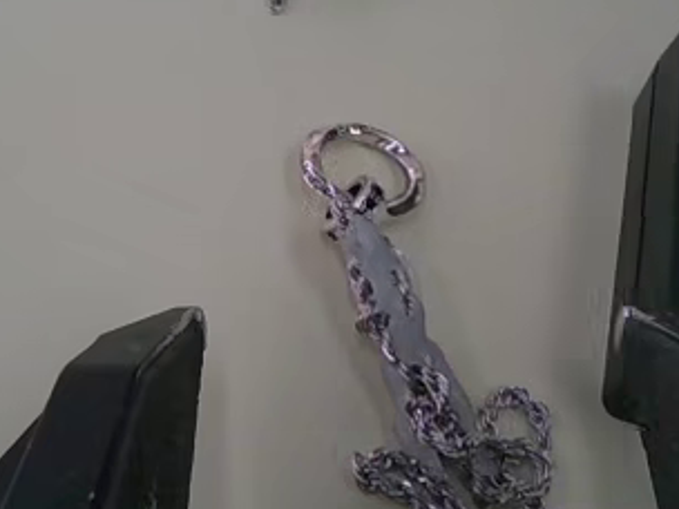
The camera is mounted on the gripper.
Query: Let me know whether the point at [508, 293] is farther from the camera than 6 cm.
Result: yes
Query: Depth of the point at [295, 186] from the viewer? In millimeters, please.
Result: 139
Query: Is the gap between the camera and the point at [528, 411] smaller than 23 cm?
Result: yes
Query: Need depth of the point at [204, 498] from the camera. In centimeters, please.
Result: 11.0
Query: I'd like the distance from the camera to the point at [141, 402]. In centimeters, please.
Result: 7.1
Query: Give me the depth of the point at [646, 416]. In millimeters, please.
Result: 89
